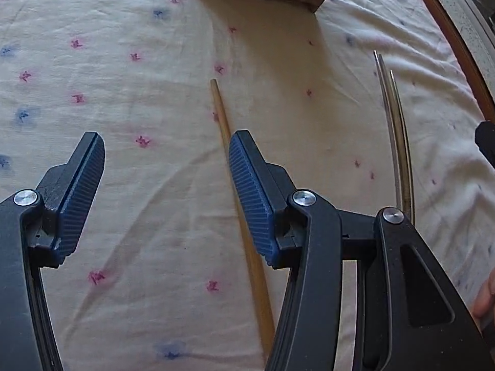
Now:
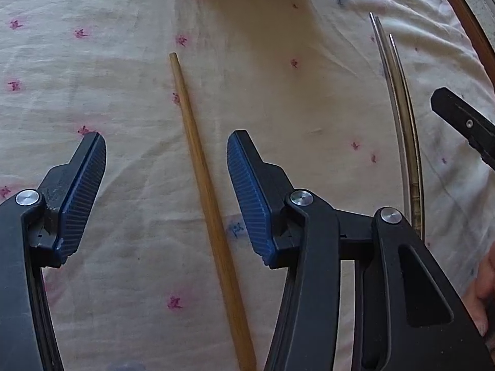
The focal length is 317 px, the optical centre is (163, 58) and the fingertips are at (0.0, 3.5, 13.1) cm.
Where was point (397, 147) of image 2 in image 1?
[392, 167]
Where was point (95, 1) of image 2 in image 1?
[146, 29]
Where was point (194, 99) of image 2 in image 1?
[230, 119]
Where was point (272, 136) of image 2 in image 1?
[292, 152]
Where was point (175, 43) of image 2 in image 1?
[214, 71]
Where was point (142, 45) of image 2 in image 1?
[187, 70]
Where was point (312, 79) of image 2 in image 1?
[323, 106]
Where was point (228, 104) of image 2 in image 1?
[256, 124]
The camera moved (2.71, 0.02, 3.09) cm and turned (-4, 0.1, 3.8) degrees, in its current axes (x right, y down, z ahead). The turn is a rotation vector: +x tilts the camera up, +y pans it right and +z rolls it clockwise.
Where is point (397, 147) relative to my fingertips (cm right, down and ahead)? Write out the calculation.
Match in image 1: (392, 167)
Lens distortion: too large to triangulate
Depth by eye ≈ 17.3 cm
Right of the camera ≈ 16.6 cm
Down from the camera ≈ 6.3 cm
From the fingertips = (right, down, depth) - fingertips = (16.6, 6.3, 17.3) - (0.0, 3.5, 13.1) = (16.6, 2.8, 4.2) cm
If I closed now, would that point be between the fingertips? no
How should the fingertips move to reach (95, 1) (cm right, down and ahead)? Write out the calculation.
Match in image 1: (146, 29)
Lens distortion: small
With the camera's turn undone = (146, 29) rotated by (4, -0.1, -3.8) degrees = (143, 8)
Disparity in x = 143 - 95 = 48 px
Pixels from centre = 143 - 163 = -20 px
Depth = (focal length * move right - pixels from centre * move ahead) / disparity = (317 * 2.71 - (-20) * 3.09) / 48 = (859.07 - (-61.8)) / 48 = 920.87 / 48 = 19.2 cm
Right of the camera = (x - centre x) * depth / focal length = (95 - 163) * 19.2 / 317 = -4.1 cm
Down from the camera = (y - centre y) * depth / focal length = (1 - 58) * 19.2 / 317 = -3.5 cm
From the fingertips = (right, down, depth) - fingertips = (-4.1, -3.5, 19.2) - (0.0, 3.5, 13.1) = (-4.1, -7.0, 6.1) cm
If I closed now, would that point be between the fingertips? no
